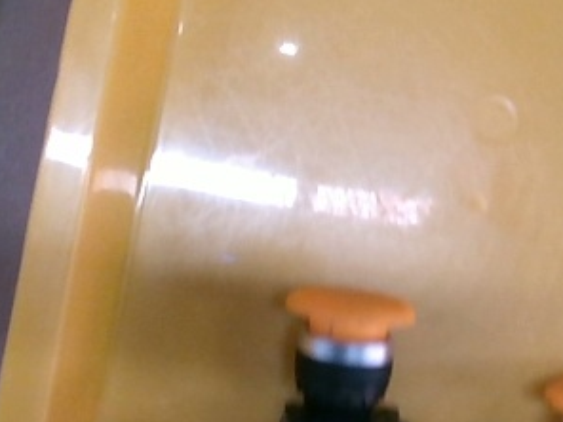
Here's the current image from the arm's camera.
Which of point (556, 337) and point (67, 297) is at the front, depth-wise?
Of point (67, 297) and point (556, 337), the one nearer the lens is point (67, 297).
Let me know the depth of point (122, 202). Use centimeters. Roughly is fine.
Point (122, 202) sits 23 centimetres from the camera.
In the actual world, point (181, 362) is how far from point (67, 297), in centimeters? Roughly is fine.
Point (67, 297) lies at a distance from point (181, 362) of about 4 centimetres.
What's the depth of point (181, 362) in this frame, in centimeters? Roughly is fine.
Point (181, 362) is at a depth of 23 centimetres.
Is point (358, 50) less than 10 centimetres away from where the picture was taken? Return a boolean.
False
Estimate the distance from the camera to point (107, 154). Use centimeters. Roughly is fine.
The z-distance from the camera to point (107, 154) is 21 centimetres.
